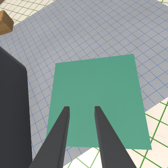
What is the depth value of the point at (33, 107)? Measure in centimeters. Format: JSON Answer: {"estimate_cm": 16.8}
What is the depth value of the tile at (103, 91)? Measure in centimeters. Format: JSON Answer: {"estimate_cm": 14.7}
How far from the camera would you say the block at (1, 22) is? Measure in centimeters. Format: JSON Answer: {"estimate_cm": 22.8}
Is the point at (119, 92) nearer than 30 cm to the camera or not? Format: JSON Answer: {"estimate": true}
